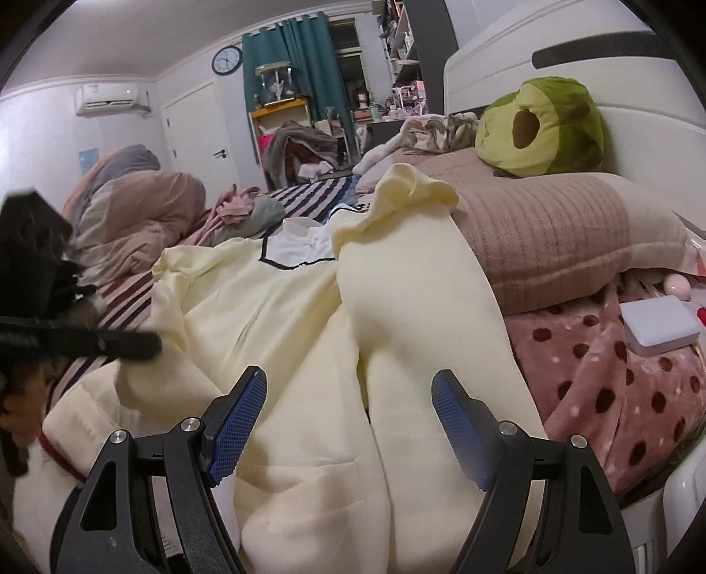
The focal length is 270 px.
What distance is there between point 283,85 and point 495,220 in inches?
118.68

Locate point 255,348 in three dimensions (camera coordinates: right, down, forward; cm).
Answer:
(-8.3, 4.3, 23.6)

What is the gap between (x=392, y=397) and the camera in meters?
0.163

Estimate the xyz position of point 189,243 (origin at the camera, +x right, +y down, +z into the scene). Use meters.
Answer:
(-0.393, -0.143, 0.594)

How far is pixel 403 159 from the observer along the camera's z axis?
2.543ft

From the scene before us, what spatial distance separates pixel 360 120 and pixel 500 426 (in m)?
3.138

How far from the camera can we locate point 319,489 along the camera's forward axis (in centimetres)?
12.8

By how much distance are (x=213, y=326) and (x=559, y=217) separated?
37.0cm

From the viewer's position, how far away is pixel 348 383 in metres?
0.179

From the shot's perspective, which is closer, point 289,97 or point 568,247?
point 568,247

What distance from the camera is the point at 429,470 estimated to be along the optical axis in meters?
0.124

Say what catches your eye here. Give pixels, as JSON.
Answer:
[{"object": "bed", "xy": [308, 193]}]

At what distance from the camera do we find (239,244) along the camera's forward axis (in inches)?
19.08

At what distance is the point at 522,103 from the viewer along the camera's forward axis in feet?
1.054

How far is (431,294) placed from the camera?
17.3cm

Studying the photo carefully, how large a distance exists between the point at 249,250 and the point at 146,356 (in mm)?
387

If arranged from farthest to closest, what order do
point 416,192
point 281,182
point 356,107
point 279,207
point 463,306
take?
point 356,107 → point 281,182 → point 279,207 → point 416,192 → point 463,306

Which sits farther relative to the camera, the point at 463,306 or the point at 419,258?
the point at 419,258
